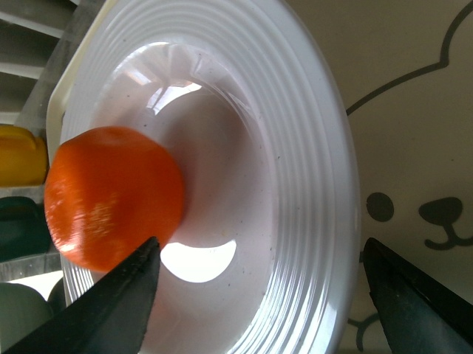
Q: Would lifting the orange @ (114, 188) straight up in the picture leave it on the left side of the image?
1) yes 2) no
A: 1)
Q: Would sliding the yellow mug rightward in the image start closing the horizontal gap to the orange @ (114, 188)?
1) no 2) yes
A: 2)
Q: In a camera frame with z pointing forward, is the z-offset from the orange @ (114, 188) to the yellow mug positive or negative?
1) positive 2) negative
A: 1)
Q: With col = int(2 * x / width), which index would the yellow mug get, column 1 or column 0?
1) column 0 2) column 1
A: 1)
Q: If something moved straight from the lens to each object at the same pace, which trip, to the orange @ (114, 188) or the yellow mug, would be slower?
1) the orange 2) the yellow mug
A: 2)
